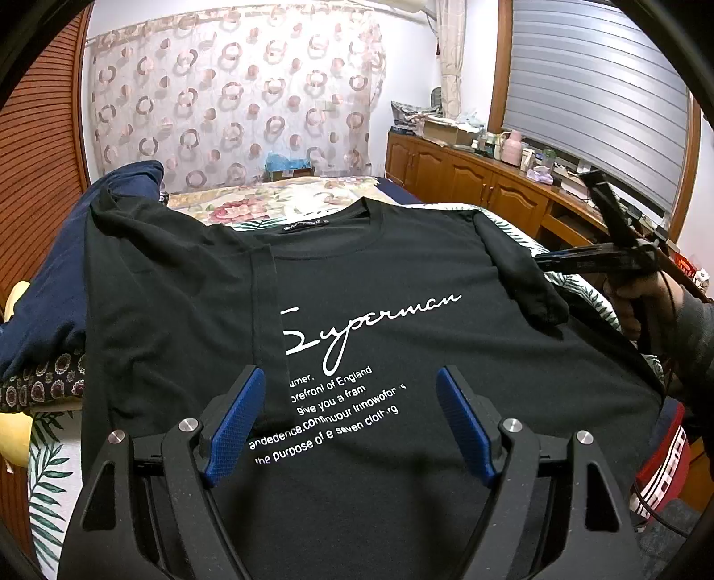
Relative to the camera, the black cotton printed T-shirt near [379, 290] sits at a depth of 25.1 cm.
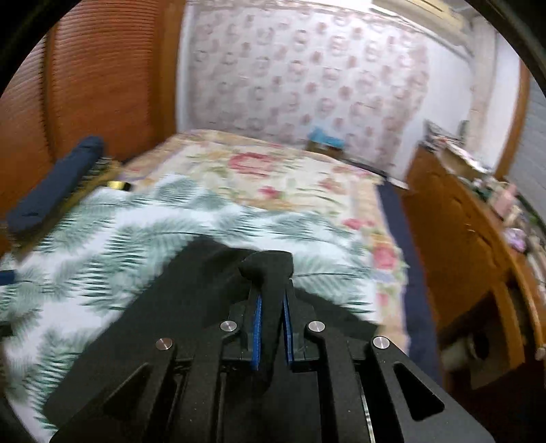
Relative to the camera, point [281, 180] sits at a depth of 98.0 cm.
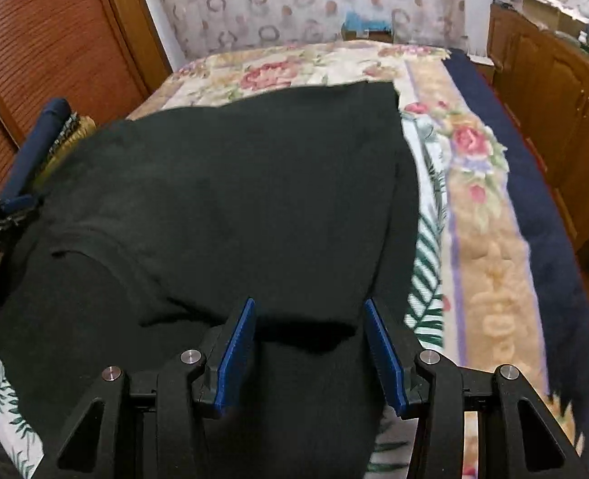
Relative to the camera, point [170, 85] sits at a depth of 116.4 cm.
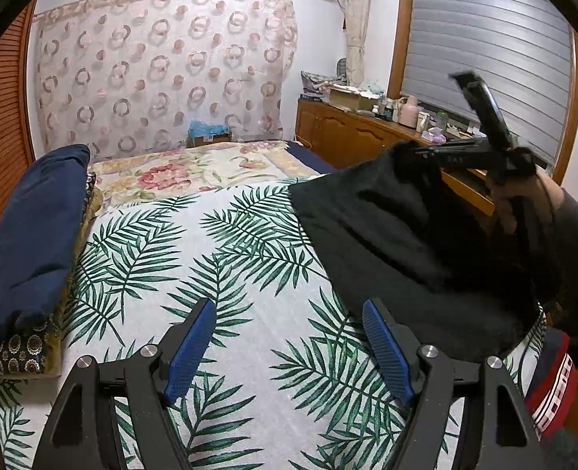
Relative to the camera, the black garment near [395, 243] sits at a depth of 28.0 cm.
